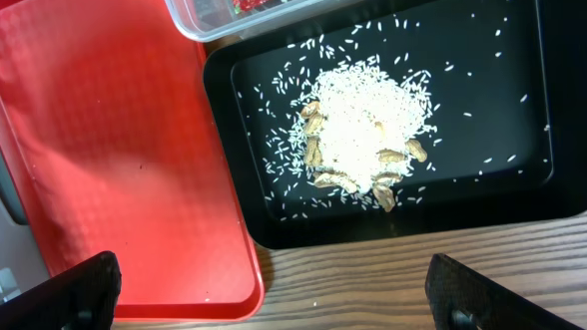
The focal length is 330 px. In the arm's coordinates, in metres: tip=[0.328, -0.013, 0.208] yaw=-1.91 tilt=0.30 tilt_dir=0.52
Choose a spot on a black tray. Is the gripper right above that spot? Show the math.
Black tray: pixel (533, 188)
Going straight down, the gripper lands at: (326, 136)
Gap right in the picture ≈ 0.172 m
Gap up in the picture ≈ -0.036 m
Picture right, in the arm's axes = (cos(yaw), sin(yaw)) = (cos(-1.91), sin(-1.91)) = (-0.333, -0.943)
Picture up, in the arm's axes = (-sin(yaw), cos(yaw)) = (0.943, -0.333)
Move = gap right × picture right + gap up × picture up = 0.172 × (-0.333, -0.943) + (-0.036) × (0.943, -0.333) = (-0.091, -0.150) m
New position = tip + move = (0.328, -0.013) + (-0.091, -0.150) = (0.237, -0.163) m
Length of the move = √((-0.091)² + (-0.150)²) = 0.175 m
Lined up (within 0.02 m)? 0.175 ≥ 0.02, so no
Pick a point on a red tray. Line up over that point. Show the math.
Red tray: pixel (83, 64)
Going straight down, the gripper lands at: (326, 136)
Gap right in the picture ≈ -0.263 m
Gap up in the picture ≈ 0.064 m
Picture right, in the arm's axes = (cos(yaw), sin(yaw)) = (cos(-1.91), sin(-1.91)) = (-0.333, -0.943)
Picture up, in the arm's axes = (-sin(yaw), cos(yaw)) = (0.943, -0.333)
Move = gap right × picture right + gap up × picture up = -0.263 × (-0.333, -0.943) + 0.064 × (0.943, -0.333) = (0.148, 0.227) m
New position = tip + move = (0.328, -0.013) + (0.148, 0.227) = (0.476, 0.214) m
Length of the move = √(0.148² + 0.227²) = 0.271 m
Lined up to begin with (within 0.02 m)? 0.271 ≥ 0.02, so no
